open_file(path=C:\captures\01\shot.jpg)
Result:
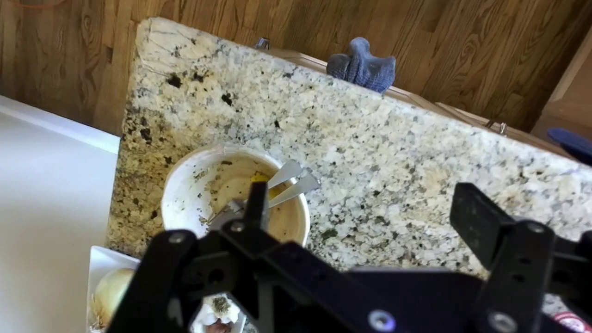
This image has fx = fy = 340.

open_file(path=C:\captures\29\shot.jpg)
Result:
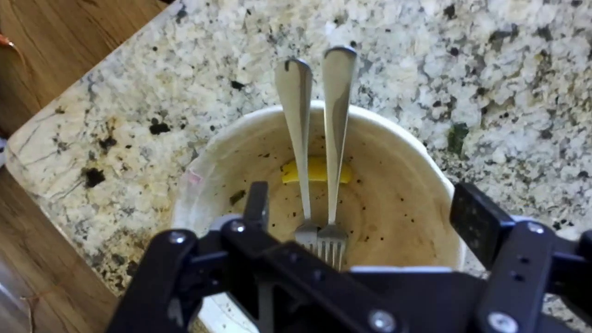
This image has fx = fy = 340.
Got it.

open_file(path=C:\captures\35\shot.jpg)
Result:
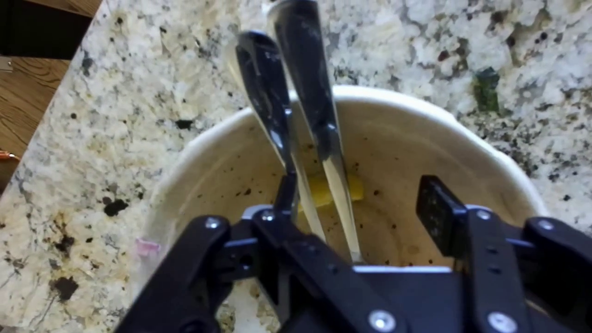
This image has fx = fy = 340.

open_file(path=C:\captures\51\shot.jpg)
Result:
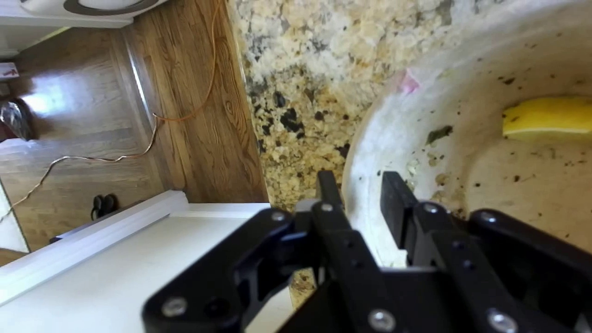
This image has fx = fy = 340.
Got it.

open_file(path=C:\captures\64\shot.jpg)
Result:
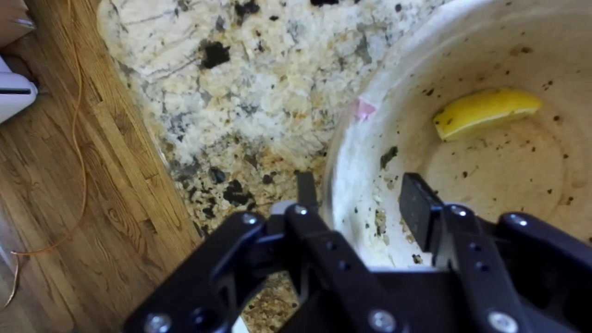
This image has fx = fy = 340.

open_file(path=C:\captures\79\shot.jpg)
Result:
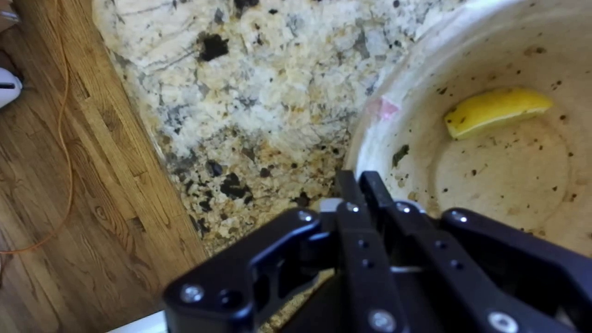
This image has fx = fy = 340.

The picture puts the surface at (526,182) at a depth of 218 mm.
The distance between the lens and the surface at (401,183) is 214 mm.
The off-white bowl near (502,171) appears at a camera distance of 219 mm.
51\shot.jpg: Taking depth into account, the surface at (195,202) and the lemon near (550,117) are 1804 mm apart.
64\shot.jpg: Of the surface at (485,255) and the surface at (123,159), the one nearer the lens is the surface at (485,255).
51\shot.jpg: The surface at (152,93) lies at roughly 1743 mm from the camera.
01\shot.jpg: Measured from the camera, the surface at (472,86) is 1267 mm away.
